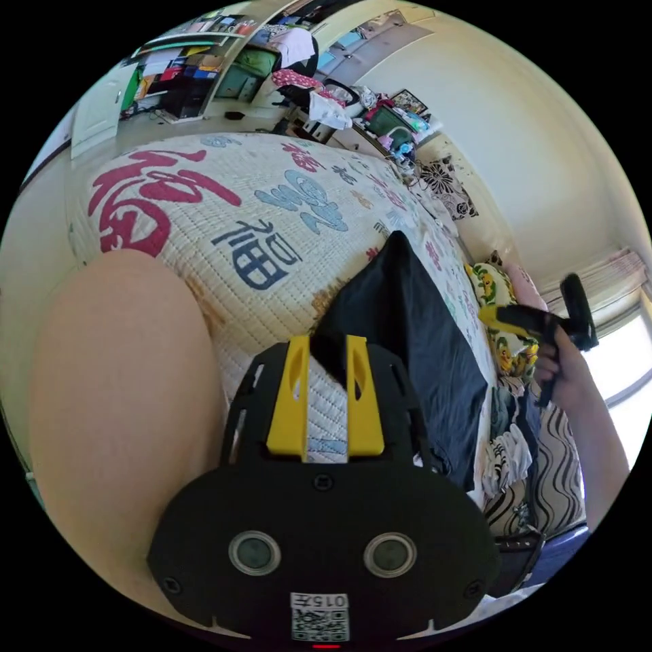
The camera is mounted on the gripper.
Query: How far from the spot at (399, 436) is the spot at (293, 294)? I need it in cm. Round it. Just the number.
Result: 15
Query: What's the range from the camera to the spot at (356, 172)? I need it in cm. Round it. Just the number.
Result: 44
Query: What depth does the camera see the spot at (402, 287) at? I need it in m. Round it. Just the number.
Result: 0.28
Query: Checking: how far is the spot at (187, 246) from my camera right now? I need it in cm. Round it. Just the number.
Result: 12
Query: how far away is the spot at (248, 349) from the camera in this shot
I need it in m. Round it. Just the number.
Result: 0.15
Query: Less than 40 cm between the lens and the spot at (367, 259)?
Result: Yes.
